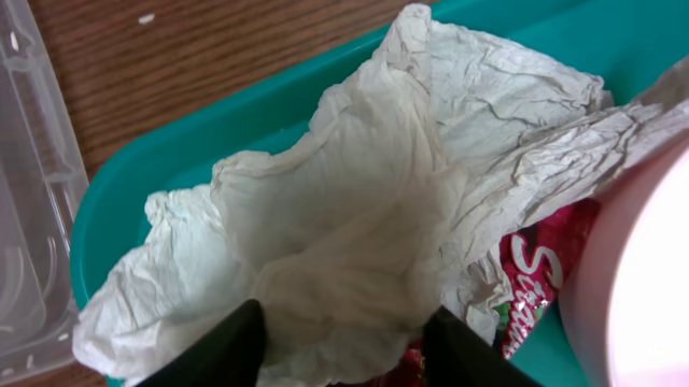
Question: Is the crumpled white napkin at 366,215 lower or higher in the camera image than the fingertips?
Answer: Higher.

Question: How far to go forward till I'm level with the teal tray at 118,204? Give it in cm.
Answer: 4.4 centimeters.

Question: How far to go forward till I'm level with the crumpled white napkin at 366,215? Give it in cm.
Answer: 0.6 centimeters.

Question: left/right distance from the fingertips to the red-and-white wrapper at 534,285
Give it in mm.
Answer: Right by 52 millimeters.

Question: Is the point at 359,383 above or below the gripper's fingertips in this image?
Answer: Below.

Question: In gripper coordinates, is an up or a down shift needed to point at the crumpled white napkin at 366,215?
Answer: Up.

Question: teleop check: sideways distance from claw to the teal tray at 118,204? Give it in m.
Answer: Left by 0.084 meters.

